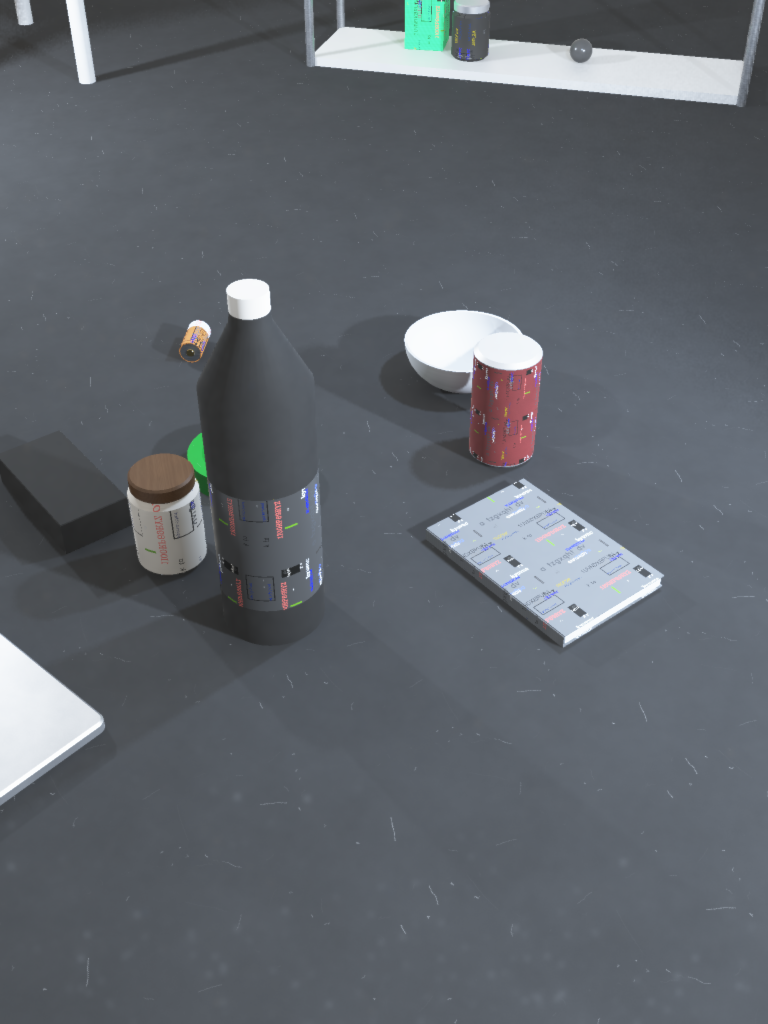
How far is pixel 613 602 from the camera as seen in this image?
3.363 feet

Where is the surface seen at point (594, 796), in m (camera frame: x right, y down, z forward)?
(0.155, 0.210, 0.881)

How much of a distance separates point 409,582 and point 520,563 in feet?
0.330

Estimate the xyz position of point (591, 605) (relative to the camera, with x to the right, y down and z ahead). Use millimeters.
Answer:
(178, 80, 1022)

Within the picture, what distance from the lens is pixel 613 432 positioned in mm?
1245

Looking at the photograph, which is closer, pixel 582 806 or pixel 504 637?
pixel 582 806

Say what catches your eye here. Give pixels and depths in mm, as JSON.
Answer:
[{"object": "box", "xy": [64, 491], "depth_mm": 1114}, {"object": "book", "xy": [544, 561], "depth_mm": 1067}]

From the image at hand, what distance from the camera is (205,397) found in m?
0.872

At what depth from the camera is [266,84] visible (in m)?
2.063

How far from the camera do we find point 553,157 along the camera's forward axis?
1811 mm

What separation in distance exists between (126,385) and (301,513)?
46.7cm

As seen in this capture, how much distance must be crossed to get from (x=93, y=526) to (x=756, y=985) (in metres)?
0.672

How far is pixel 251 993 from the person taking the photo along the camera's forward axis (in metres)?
0.762

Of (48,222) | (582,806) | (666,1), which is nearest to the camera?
(582,806)

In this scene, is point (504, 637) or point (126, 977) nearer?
point (126, 977)

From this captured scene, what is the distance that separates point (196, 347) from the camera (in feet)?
4.404

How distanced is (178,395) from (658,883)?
74.0 centimetres

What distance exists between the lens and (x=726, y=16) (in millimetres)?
2355
